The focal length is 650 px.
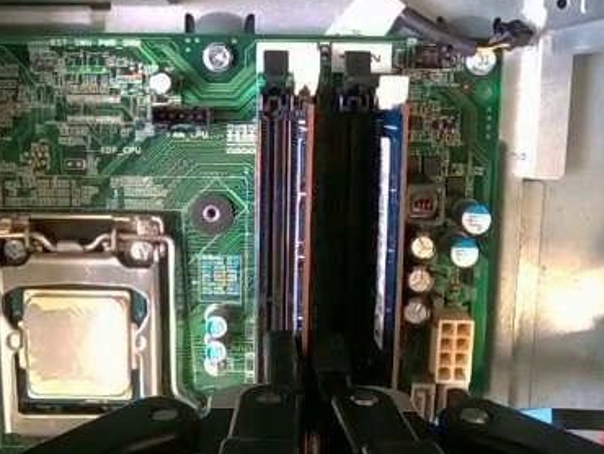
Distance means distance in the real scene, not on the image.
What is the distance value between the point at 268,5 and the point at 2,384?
133 millimetres

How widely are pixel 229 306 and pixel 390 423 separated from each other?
0.268ft

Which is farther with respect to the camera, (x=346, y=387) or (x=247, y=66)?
(x=247, y=66)

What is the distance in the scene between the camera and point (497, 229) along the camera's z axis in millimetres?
198

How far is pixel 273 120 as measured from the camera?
162 millimetres

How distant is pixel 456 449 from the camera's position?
0.110 metres

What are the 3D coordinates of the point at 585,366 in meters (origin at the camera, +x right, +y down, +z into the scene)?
(0.091, 0.045, 0.218)

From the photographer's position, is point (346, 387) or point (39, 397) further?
point (39, 397)

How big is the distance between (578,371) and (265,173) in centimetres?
12.7

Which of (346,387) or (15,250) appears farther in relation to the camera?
(15,250)

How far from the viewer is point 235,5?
179 millimetres

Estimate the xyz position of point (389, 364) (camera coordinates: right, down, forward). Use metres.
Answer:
(0.021, 0.034, 0.165)

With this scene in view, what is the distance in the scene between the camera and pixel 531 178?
0.642 ft

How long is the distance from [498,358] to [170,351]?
4.00 inches

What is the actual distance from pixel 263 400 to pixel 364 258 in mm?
55

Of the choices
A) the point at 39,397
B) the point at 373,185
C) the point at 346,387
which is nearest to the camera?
the point at 346,387

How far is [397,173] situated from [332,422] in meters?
0.060

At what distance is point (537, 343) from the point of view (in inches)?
8.44

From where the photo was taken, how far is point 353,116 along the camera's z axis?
0.541ft

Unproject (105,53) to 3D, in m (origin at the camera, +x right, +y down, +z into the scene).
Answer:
(-0.054, -0.048, 0.170)

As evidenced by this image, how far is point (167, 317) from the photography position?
0.184m

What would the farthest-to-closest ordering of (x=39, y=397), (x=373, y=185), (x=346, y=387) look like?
1. (x=39, y=397)
2. (x=373, y=185)
3. (x=346, y=387)

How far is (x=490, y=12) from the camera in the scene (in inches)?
7.29
